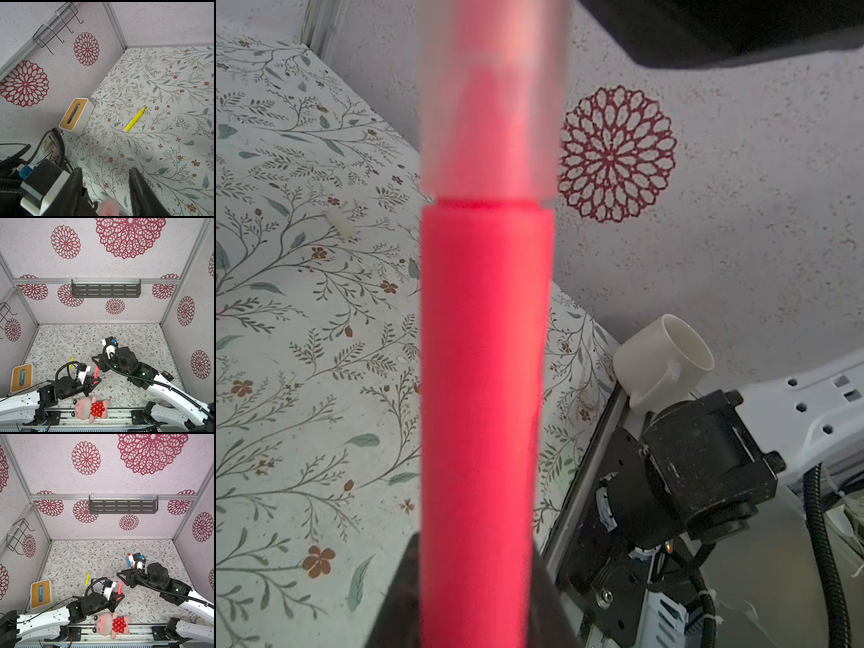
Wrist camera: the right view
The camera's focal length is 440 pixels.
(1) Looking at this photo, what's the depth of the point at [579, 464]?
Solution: 45.2 cm
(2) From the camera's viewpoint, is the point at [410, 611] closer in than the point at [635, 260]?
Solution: yes
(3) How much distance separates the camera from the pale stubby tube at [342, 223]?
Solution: 45.3 cm
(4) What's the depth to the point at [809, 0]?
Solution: 7.6 cm
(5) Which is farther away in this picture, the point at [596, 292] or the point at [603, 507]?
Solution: the point at [596, 292]
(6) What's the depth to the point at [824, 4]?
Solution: 7.5 cm
